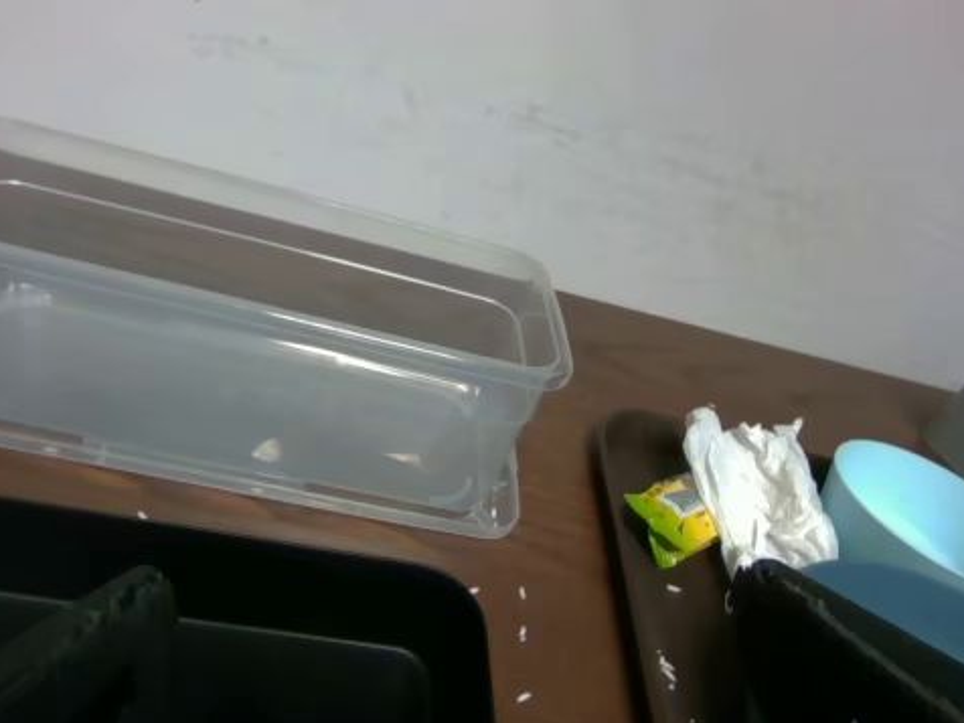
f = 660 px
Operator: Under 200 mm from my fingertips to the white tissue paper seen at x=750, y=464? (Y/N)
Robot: N
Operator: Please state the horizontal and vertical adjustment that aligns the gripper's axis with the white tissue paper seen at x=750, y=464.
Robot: 168 mm right, 139 mm down
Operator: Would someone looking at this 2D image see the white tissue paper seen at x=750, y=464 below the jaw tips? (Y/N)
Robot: N
